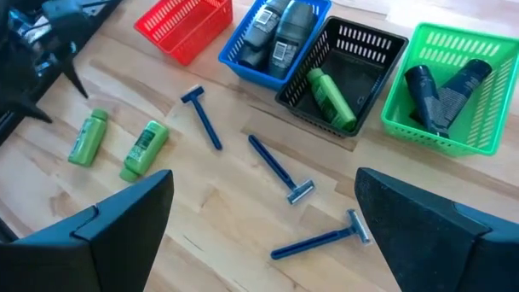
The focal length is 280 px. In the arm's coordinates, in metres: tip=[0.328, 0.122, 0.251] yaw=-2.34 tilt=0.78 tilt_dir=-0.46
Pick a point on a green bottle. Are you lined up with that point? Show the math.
Green bottle: at (331, 96)
Where the gripper would land if it went straight down: (315, 228)
Offset right in the picture ≈ 0.037 m
Offset up in the picture ≈ 0.160 m
Picture right, in the arm's axes = (cos(yaw), sin(yaw)) = (cos(-2.34), sin(-2.34)) = (-0.696, -0.718)
Picture up, in the arm's axes = (-sin(yaw), cos(yaw)) = (0.718, -0.696)
Move = offset right × picture right + offset up × picture up = 0.037 × (-0.696, -0.718) + 0.160 × (0.718, -0.696) = (0.089, -0.138) m
Target = tip + move = (0.328, 0.122) + (0.089, -0.138) = (0.417, -0.016) m
Distance to move = √(0.089² + (-0.138)²) = 0.164 m
Lined up (within 0.02 m)? 0.164 ≥ 0.02, so no
